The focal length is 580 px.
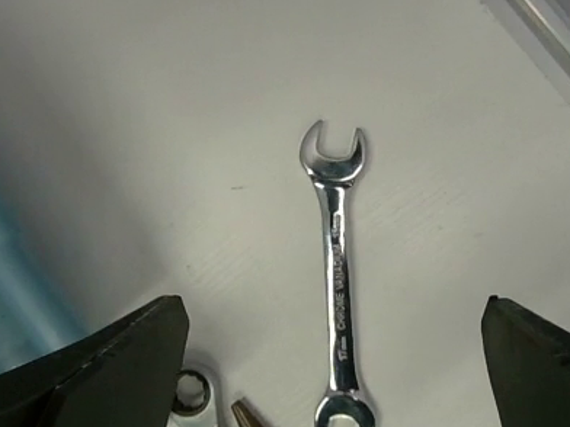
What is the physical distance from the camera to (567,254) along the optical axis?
0.304m

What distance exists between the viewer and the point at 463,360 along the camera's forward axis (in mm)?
306

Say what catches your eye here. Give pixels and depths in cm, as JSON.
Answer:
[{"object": "small spanner", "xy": [339, 283], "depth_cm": 31.8}]

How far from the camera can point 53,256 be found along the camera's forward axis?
0.339 meters

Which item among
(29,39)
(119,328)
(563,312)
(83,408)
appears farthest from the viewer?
(29,39)

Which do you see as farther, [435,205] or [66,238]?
[66,238]

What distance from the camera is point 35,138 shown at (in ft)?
1.140

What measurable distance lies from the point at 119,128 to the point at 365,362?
19.4 cm

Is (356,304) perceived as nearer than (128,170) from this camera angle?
Yes

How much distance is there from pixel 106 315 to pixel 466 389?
205 mm

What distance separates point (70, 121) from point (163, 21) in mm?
80

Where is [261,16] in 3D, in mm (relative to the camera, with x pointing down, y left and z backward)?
(-114, 13, -338)

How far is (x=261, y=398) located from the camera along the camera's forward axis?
1.041 ft

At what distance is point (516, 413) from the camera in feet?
0.384

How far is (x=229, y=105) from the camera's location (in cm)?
33.5

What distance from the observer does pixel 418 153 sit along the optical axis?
1.049ft

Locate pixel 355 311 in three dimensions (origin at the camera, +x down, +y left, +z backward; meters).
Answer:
(0.055, -0.039, -0.316)

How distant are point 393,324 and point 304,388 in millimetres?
61
